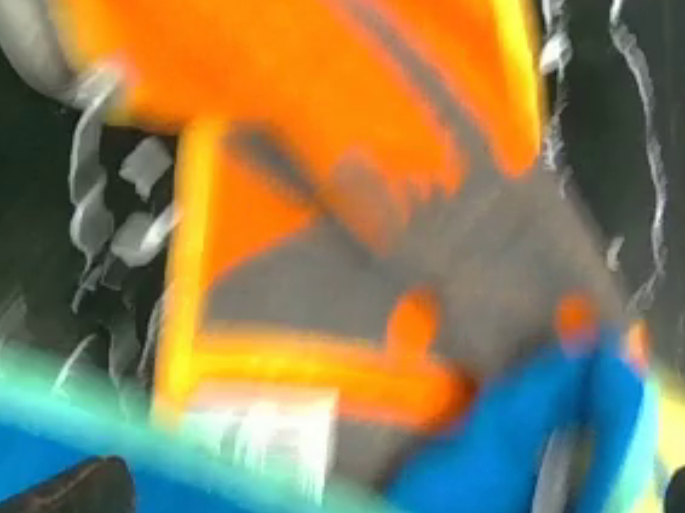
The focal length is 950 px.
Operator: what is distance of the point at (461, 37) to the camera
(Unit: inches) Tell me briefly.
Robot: 12.5 inches or so.
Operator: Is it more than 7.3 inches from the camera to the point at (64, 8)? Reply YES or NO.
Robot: YES
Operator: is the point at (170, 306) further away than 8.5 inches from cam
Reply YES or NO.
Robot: YES
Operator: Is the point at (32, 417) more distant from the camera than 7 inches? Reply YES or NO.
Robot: YES
